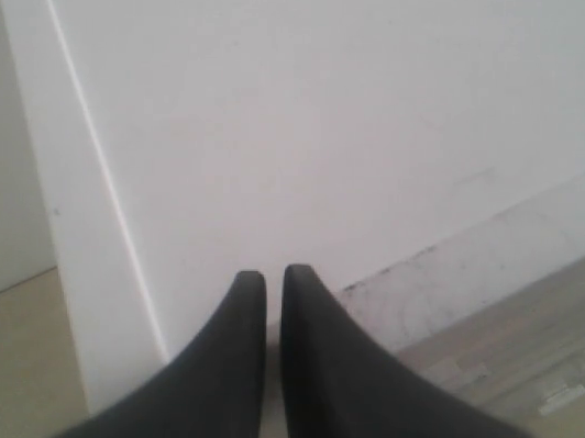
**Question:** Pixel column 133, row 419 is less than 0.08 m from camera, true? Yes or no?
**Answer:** yes

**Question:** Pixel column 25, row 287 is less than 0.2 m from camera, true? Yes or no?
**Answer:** no

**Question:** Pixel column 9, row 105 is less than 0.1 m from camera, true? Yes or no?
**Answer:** no

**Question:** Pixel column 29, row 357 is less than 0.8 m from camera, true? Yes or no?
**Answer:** yes

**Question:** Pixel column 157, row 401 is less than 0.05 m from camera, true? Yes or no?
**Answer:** no

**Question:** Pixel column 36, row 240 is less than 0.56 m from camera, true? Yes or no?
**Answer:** yes

